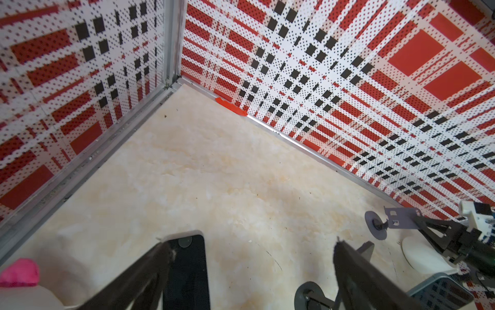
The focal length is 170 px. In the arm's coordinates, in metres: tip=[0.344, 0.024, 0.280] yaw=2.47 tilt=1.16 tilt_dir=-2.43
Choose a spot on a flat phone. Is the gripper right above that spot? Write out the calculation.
Flat phone: at (189, 268)
Spot straight below the gripper: (185, 283)
Error right in the image: about 0.003 m
Error up in the image: about 0.020 m
Image right, in the arm's axes = (cos(yaw), sin(yaw)) = (cos(2.47), sin(2.47)) = (-0.783, 0.622)
Image up, in the arm's axes = (-sin(yaw), cos(yaw)) = (-0.622, -0.783)
Move = error right * image right + error up * image up = 0.003 * (-0.783, 0.622) + 0.020 * (-0.622, -0.783) = (-0.015, -0.014) m
Target = tip + move = (0.344, 0.024) + (-0.015, -0.014) = (0.329, 0.010) m
Distance to move = sqrt((-0.015)^2 + (-0.014)^2) = 0.021 m
Lined up (within 0.02 m)? 0.021 >= 0.02, so no
